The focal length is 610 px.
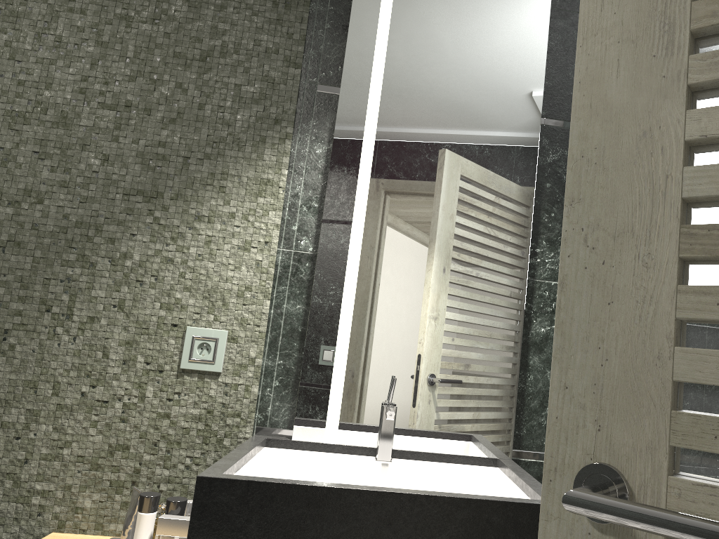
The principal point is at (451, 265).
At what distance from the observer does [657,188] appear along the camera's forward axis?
0.69 meters

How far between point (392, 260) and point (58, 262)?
1.02 metres

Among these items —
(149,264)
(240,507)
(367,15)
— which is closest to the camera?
(240,507)

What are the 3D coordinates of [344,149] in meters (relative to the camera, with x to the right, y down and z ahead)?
(-0.35, -0.37, 1.98)

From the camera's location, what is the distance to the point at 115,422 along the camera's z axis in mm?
1835

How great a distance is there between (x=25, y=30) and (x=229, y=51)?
24.8 inches

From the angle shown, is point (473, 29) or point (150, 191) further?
point (473, 29)

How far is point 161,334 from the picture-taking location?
1.88 meters

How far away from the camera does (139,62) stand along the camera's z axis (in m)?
1.99

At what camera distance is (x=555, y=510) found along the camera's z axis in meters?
0.69

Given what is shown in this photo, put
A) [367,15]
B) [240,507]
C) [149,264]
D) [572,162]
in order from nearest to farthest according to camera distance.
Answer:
[572,162] → [240,507] → [149,264] → [367,15]

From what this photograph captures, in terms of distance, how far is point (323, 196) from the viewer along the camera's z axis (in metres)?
2.00

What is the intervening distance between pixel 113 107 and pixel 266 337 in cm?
88

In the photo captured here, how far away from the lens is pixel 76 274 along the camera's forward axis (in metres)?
1.88

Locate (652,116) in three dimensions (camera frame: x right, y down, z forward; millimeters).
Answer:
(231, -171, 706)

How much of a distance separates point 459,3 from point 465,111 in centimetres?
39

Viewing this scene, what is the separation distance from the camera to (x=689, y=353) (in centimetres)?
63

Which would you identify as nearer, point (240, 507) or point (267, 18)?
point (240, 507)

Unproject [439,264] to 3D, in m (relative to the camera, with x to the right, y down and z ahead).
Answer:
(-0.04, 0.00, 1.97)

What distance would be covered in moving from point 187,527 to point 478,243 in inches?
45.2

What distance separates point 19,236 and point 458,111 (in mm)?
1419

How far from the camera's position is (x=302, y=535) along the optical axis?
1.28 meters

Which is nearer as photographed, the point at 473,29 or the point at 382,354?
the point at 382,354
